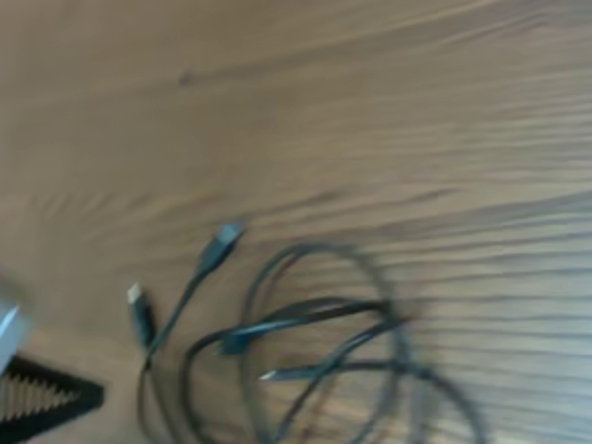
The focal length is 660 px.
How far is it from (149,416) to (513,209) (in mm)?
299

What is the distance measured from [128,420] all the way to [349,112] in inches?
11.00

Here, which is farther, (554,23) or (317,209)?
(317,209)

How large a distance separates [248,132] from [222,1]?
0.113 metres

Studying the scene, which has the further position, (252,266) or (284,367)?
(252,266)

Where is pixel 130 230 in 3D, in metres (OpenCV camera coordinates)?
(-0.130, 0.007, 0.522)

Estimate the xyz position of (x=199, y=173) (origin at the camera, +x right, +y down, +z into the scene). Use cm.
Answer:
(-6.9, -3.4, 47.9)

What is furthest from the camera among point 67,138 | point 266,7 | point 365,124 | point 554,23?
point 67,138

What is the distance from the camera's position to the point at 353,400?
36.2cm

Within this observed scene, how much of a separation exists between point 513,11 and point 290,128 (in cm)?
15.2

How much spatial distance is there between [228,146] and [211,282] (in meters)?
0.095

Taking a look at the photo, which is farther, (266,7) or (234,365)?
(266,7)

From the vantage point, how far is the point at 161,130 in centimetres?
51.8

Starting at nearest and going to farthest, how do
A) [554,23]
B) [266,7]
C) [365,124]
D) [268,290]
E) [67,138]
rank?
[554,23] < [365,124] < [268,290] < [266,7] < [67,138]

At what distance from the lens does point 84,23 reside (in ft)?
2.039

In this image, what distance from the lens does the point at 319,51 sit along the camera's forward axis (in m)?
0.424

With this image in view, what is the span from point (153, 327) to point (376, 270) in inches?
7.75

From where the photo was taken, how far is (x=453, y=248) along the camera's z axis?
0.340 meters

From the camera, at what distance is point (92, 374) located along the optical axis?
52.3 centimetres

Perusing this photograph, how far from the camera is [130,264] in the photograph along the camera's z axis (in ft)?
1.688

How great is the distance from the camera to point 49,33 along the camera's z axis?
66.3cm

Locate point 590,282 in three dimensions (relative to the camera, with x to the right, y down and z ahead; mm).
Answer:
(133, 28, 293)

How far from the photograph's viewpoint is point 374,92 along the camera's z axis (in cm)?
39.0
